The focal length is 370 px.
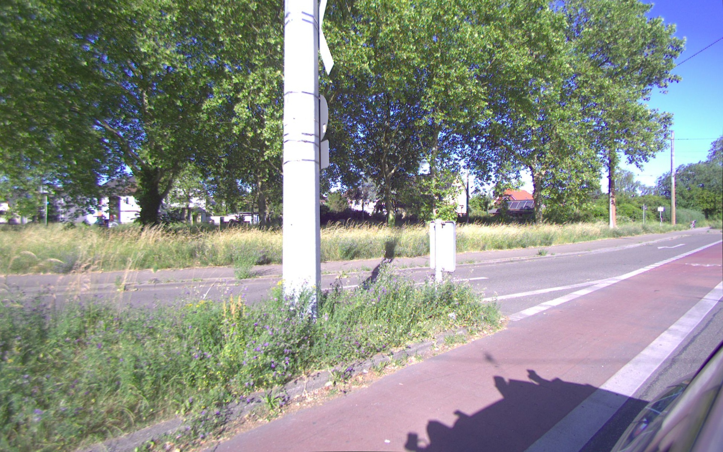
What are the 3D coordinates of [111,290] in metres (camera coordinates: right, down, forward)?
(-5.70, 1.55, 8.67)

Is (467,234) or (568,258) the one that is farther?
(467,234)

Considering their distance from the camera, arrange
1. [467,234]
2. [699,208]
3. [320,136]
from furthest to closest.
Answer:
[699,208], [467,234], [320,136]

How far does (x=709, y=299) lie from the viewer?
7000 millimetres

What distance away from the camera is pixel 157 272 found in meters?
10.5

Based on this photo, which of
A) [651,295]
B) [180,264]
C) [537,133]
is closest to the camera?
[651,295]

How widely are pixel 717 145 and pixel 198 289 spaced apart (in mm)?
98902

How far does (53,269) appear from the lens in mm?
10250

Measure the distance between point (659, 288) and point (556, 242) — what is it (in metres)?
12.6

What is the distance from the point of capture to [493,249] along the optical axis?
16743mm

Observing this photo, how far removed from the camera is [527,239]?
1816cm

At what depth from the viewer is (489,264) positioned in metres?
13.2

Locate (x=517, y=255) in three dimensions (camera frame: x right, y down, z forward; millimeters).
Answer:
(6468, 1297, 15073)

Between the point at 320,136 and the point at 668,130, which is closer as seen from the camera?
the point at 320,136

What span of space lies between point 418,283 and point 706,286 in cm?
632

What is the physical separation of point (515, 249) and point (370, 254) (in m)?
7.30

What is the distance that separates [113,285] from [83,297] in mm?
943

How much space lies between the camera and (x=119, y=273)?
1025 cm

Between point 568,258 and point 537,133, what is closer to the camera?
point 568,258

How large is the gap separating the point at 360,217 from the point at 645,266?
4854 centimetres

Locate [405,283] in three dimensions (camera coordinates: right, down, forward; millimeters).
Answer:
(1220, 1480, 9368)

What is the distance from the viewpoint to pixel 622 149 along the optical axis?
88.9 feet

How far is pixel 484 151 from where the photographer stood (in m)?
32.9
